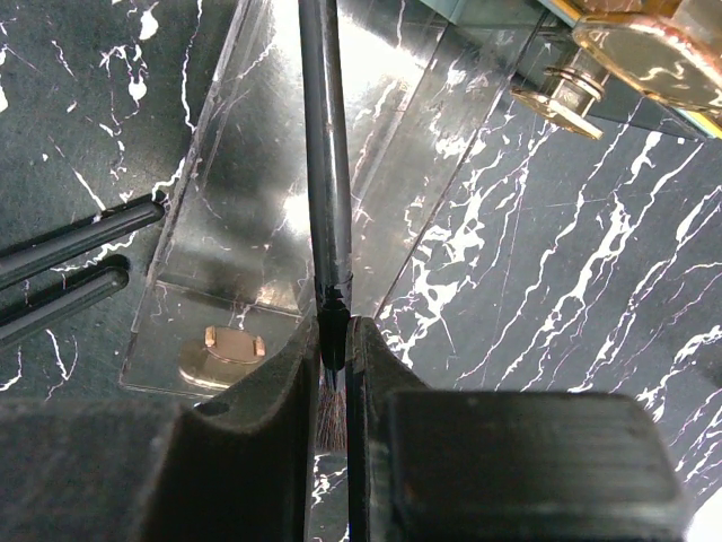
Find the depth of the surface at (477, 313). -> 0.265m
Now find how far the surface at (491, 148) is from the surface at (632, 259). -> 0.138m
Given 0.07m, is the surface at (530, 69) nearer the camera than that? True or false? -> False
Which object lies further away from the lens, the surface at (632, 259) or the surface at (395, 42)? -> The surface at (632, 259)
